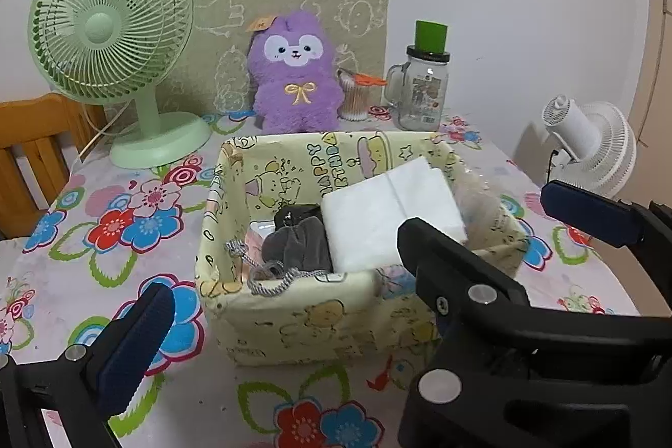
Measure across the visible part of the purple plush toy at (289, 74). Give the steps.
True span ≈ 12.1 cm
Edge pixels: (254, 79), (332, 68)
Apparent span = √((332 − 254)² + (79 − 68)²) = 79 px
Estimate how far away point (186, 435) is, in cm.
15.0
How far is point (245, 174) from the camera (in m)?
0.270
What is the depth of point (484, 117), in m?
0.655
